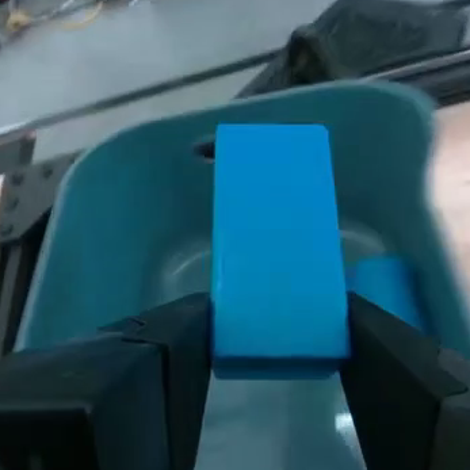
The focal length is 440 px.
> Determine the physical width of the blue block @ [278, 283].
3.0 cm
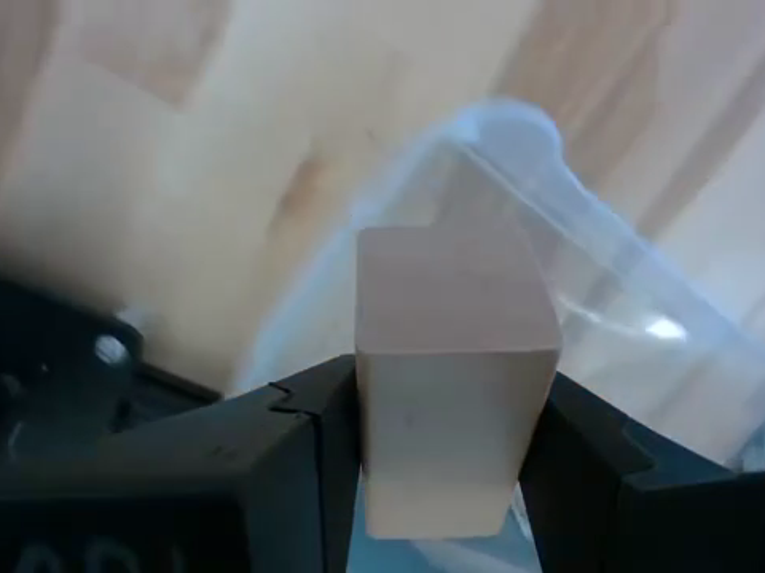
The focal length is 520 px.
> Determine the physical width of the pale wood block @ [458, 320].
2.8 cm
